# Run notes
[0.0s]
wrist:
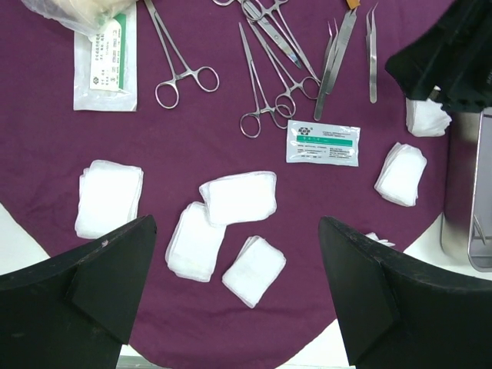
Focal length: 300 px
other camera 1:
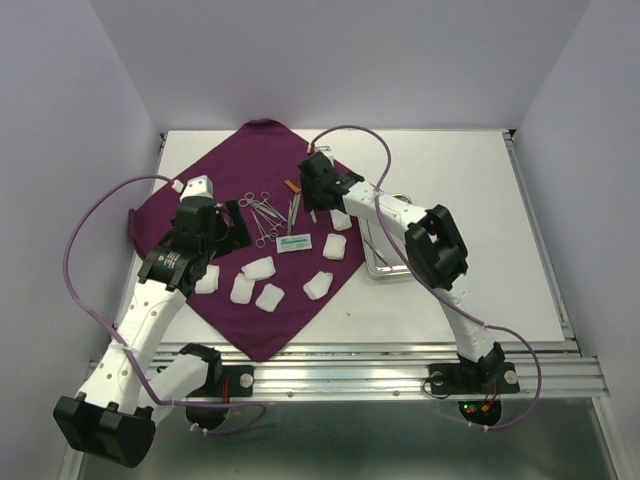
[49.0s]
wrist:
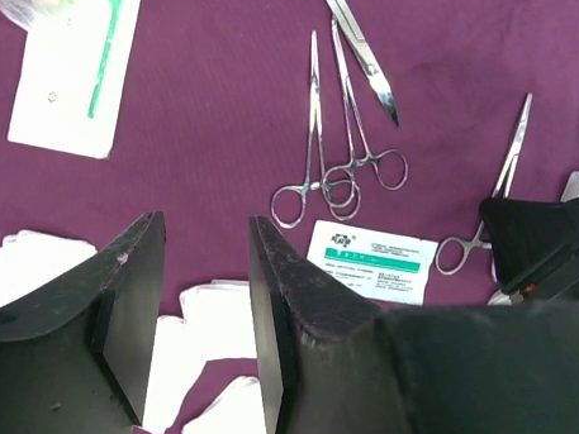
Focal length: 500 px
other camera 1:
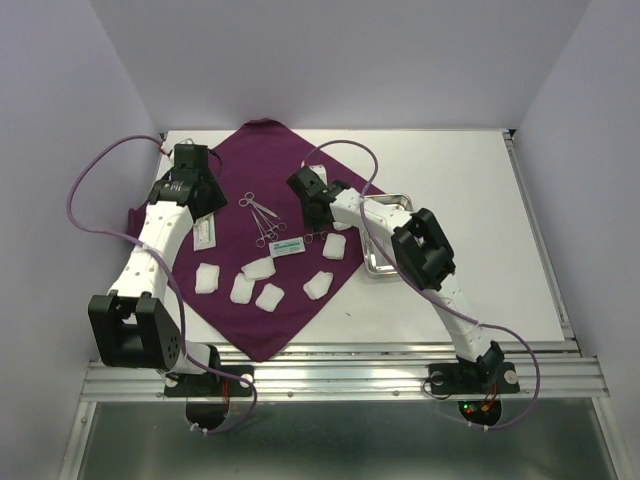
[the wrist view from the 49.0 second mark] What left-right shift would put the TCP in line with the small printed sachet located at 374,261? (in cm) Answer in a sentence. That's 11.1 cm right.
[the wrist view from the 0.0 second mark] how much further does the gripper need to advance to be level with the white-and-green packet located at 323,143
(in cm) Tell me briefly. Approx. 18.4 cm.
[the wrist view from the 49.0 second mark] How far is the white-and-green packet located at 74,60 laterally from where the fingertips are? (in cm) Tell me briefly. 8.1 cm left, more or less.
